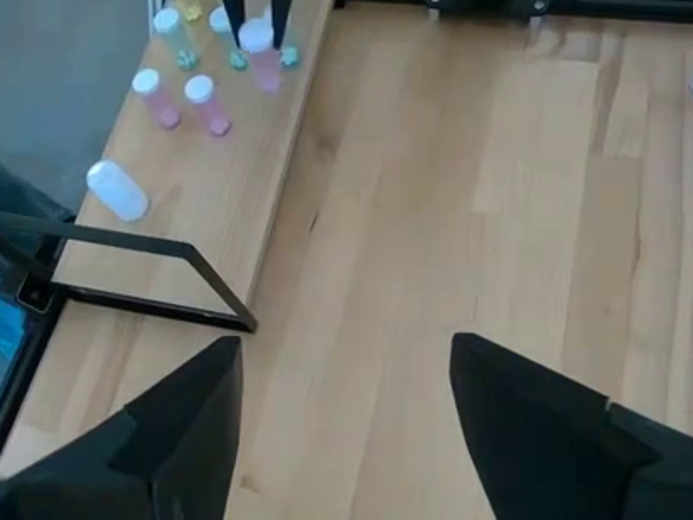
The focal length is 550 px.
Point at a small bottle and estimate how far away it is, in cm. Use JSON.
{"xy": [199, 95], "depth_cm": 49.2}
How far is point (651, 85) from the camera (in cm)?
53.0
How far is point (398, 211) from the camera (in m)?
0.531
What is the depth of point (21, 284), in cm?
51.5
